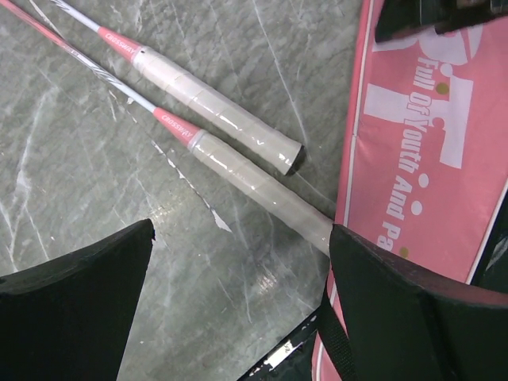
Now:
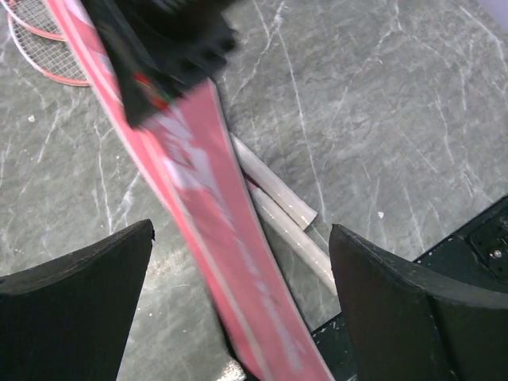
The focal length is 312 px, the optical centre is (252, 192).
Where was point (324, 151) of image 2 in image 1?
[296, 49]
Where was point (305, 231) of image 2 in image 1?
[283, 179]
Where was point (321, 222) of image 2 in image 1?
[305, 162]
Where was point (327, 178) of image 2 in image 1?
[306, 93]
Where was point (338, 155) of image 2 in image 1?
[319, 52]
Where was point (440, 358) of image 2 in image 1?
on the gripper
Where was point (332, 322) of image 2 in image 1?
hidden
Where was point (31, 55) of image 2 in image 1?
out of view
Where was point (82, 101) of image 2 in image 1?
out of view
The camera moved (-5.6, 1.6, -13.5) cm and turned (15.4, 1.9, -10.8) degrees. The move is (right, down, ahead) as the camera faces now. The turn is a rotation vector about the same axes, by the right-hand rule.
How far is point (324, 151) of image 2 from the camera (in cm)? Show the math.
In image 1: (296, 49)
Lens distortion: small
Without the rotation = (296, 49) rotated by (-15.4, -1.9, 10.8) degrees = (299, 150)
Disparity in x = 299 − 324 = -25 px
Pixels from centre = 299 − 252 = 47 px
Depth = (focal length × move right − pixels from centre × move ahead) ÷ disparity = (312 × (-5.6) − 47 × (-13.5)) ÷ (-25) = (-1747.2 − (-634.5)) ÷ (-25) = -1112.7 ÷ (-25) = 44.5 cm
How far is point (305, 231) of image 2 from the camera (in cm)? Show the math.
In image 1: (283, 179)
Lens distortion: small
Without the rotation = (283, 179) rotated by (-15.4, -1.9, 10.8) degrees = (267, 269)
Disparity in x = 267 − 305 = -38 px
Pixels from centre = 267 − 252 = 15 px
Depth = (focal length × move right − pixels from centre × move ahead) ÷ disparity = (312 × (-5.6) − 15 × (-13.5)) ÷ (-38) = (-1747.2 − (-202.5)) ÷ (-38) = -1544.7 ÷ (-38) = 40.6 cm
